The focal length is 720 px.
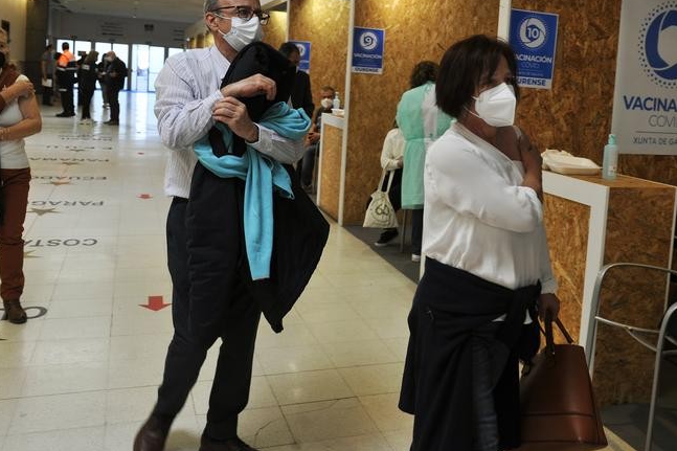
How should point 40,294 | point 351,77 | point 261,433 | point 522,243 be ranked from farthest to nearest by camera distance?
point 351,77 → point 40,294 → point 261,433 → point 522,243

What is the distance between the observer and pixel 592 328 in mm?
2745

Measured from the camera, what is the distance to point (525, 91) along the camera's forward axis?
3.57 meters

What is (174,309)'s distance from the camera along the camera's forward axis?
7.75 ft

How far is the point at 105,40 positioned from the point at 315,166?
88.5ft

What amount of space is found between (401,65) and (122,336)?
415cm

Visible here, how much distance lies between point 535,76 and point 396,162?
2.16m

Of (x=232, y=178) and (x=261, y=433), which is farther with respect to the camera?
(x=261, y=433)

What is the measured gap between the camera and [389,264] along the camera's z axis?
5.50 m

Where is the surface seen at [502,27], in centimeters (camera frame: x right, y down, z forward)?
(81, -98, 352)

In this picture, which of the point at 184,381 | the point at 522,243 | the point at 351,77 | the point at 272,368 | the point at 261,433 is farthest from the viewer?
the point at 351,77

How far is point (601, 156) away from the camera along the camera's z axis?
381 centimetres

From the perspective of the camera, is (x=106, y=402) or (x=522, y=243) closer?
(x=522, y=243)

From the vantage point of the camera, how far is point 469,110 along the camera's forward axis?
5.96ft

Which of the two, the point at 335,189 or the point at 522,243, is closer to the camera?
the point at 522,243

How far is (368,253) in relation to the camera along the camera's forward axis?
19.0ft

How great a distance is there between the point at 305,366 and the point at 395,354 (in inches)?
19.6

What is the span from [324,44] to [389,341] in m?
6.99

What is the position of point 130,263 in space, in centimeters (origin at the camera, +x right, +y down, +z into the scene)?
(-147, 27, 506)

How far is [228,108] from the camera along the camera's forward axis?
1998 millimetres

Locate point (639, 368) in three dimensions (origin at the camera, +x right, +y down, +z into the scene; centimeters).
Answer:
(134, 64, 316)

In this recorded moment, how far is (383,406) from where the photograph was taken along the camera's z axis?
301cm

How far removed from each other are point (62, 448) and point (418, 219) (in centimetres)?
347
